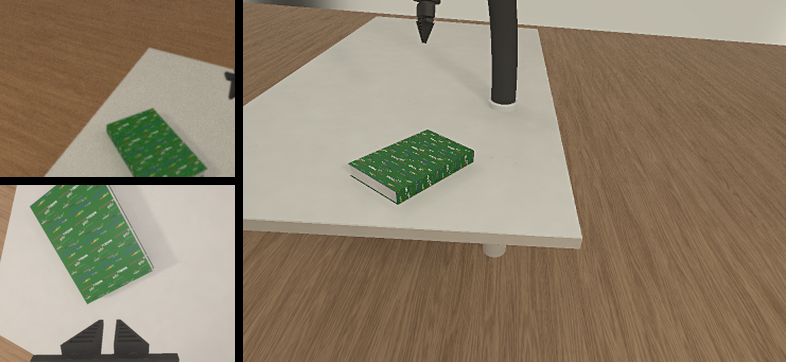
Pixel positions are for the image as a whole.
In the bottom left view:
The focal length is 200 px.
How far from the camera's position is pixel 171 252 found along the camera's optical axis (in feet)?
1.217

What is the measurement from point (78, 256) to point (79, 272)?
3.3 centimetres

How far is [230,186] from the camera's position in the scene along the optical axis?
0.324 meters

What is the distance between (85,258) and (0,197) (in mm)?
1032

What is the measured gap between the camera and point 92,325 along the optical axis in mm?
150

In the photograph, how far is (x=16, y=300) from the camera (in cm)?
49.1

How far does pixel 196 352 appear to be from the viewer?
1.313 feet

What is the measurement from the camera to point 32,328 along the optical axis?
498mm

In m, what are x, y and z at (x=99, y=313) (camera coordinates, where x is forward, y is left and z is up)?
(0.439, 0.039, -0.088)

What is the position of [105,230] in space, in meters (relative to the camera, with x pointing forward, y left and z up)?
(0.364, 0.021, 0.078)

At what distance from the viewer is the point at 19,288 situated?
48.2 centimetres

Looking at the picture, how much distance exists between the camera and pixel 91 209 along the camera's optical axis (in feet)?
1.189

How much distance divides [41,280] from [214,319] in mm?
378

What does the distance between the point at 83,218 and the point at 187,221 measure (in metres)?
0.187
